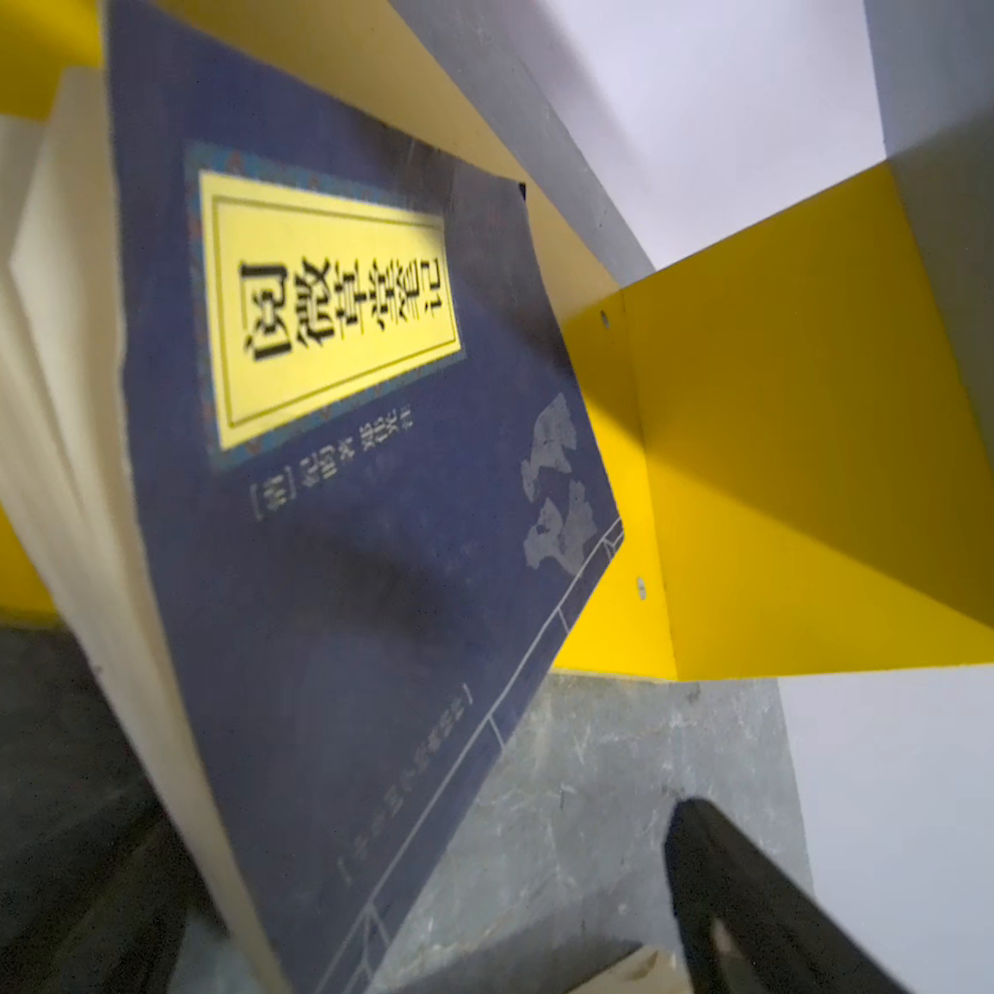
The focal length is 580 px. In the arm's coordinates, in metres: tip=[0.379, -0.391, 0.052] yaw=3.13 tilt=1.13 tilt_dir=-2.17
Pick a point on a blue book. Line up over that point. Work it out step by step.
Blue book: pixel (259, 378)
Going straight down, the gripper lands at: (378, 841)
Gap right in the image: about -0.038 m
Gap up in the image: about 0.064 m
Image right, in the arm's axes = (cos(yaw), sin(yaw)) = (cos(3.13), sin(3.13)) = (-1.000, 0.012)
Image up, in the arm's axes = (-sin(yaw), cos(yaw)) = (-0.012, -1.000)
Move = gap right * image right + gap up * image up = -0.038 * (-1.000, 0.012) + 0.064 * (-0.012, -1.000) = (0.037, -0.064) m
New position = tip + move = (0.379, -0.391) + (0.037, -0.064) = (0.416, -0.455) m
Length of the move = sqrt(0.037^2 + (-0.064)^2) = 0.074 m
Lined up before the move (within 0.02 m)? 0.074 >= 0.02, so no
